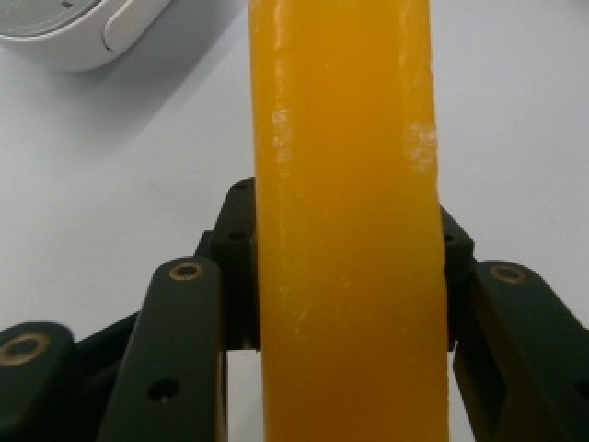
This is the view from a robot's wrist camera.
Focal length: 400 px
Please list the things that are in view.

Orange-yellow bar, black gripper, white rounded object, white surface

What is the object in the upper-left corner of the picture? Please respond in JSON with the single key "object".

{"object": "white rounded object with a grey top, partly out of view"}

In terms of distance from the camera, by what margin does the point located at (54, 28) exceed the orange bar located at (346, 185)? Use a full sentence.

The range offset of the point located at (54, 28) beyond the orange bar located at (346, 185) is 8.2 centimetres.

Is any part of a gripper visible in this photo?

Yes, black gripper parts are visible.

